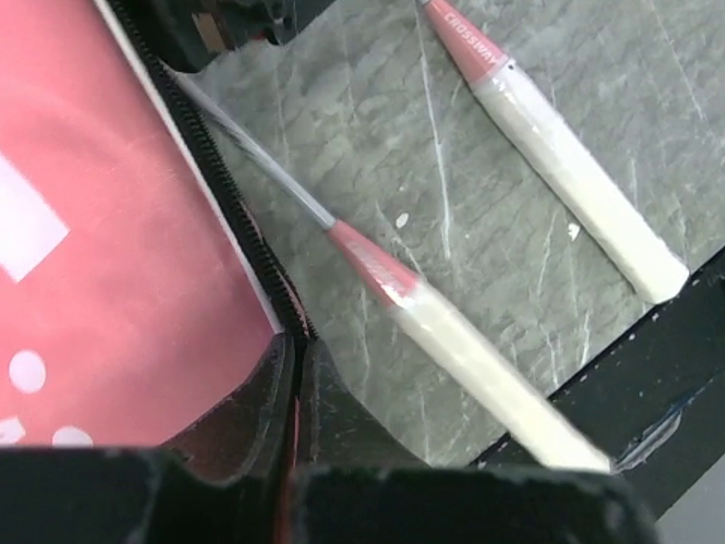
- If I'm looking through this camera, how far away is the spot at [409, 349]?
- approximately 30.0 cm
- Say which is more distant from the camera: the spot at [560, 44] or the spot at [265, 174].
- the spot at [560, 44]
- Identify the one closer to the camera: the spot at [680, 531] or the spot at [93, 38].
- the spot at [93, 38]
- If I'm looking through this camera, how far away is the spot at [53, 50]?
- approximately 18.3 cm
